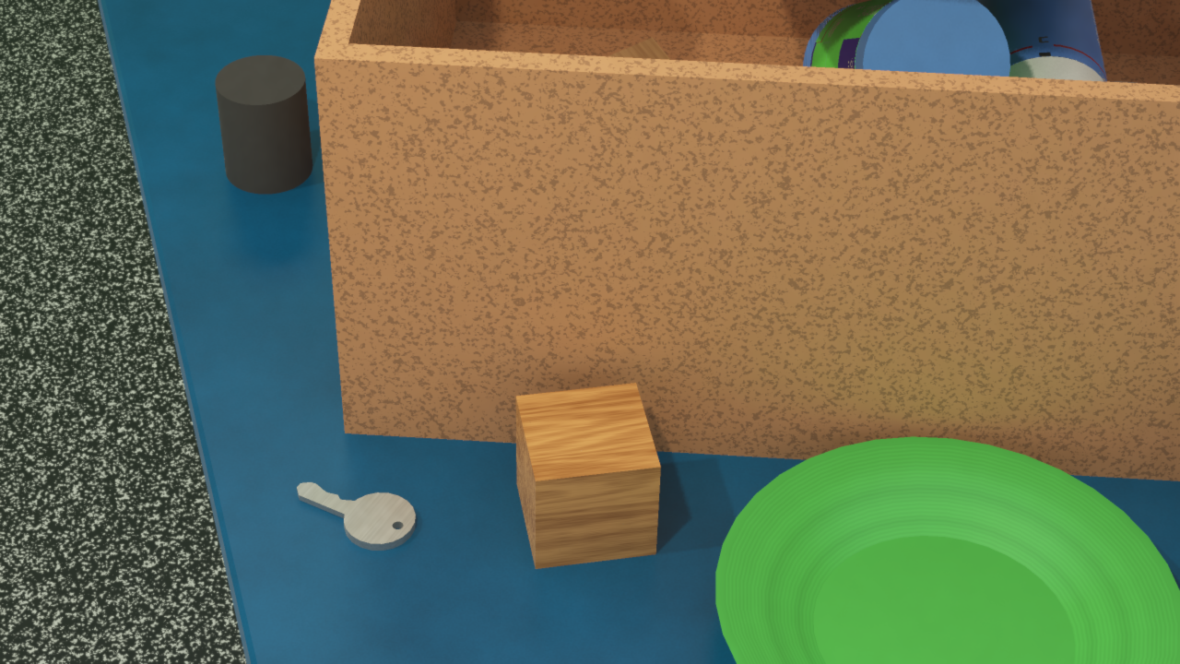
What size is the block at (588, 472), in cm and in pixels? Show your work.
True size ≈ 6.2 cm
Edges: (579, 389), (598, 561)
Size in pixels = √((598 - 579)² + (561 - 389)²) = 173 px
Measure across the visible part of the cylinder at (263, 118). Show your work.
True size ≈ 6.0 cm
Edges: (257, 55), (272, 193)
Size in pixels = √((272 - 257)² + (193 - 55)²) = 139 px
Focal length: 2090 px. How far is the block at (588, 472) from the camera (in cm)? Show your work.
Depth = focal length · true size / size in pixels = 2090 · 6.2 / 173 = 74.9 cm
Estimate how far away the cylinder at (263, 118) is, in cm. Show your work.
Depth = focal length · true size / size in pixels = 2090 · 6.0 / 139 = 90.2 cm
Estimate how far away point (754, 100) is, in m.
0.690
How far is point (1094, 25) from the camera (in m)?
0.882
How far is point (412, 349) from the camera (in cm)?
77.1
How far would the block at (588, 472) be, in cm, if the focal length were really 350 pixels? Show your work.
Depth = focal length · true size / size in pixels = 350 · 6.2 / 173 = 12.5 cm
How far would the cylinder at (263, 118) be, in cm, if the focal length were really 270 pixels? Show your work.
Depth = focal length · true size / size in pixels = 270 · 6.0 / 139 = 11.7 cm
